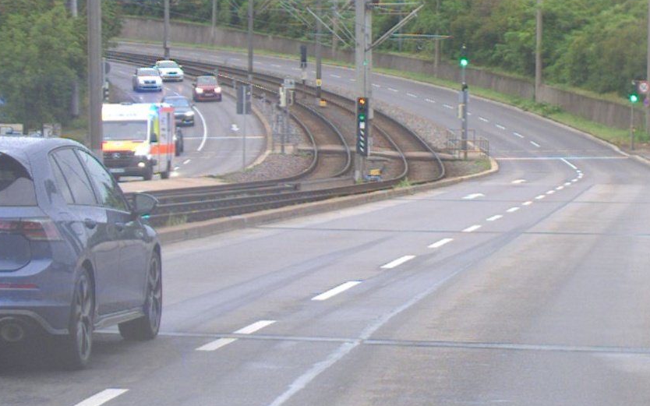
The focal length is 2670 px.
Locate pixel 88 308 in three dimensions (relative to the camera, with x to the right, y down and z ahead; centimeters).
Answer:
(-142, 63, 1605)

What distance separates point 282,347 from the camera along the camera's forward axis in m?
18.4

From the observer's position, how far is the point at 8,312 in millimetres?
15200

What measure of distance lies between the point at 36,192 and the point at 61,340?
866 millimetres

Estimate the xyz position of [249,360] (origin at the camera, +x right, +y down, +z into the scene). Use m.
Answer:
(-0.48, 1.00, 17.09)

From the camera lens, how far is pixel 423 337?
1946 centimetres

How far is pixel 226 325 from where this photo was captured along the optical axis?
20262 millimetres

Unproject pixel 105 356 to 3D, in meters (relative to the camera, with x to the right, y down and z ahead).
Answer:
(-1.43, 0.99, 17.37)

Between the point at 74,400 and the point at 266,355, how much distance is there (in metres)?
3.26

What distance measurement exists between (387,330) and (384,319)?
0.70 m

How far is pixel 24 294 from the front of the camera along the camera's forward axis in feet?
49.9

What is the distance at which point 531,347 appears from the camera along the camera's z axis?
61.4 ft

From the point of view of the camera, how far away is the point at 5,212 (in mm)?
15286

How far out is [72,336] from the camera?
51.0 ft

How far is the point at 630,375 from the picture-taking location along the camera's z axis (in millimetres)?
16935
